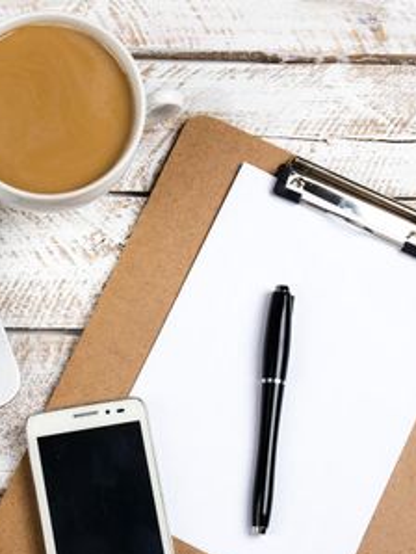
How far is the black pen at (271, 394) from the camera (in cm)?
63.8
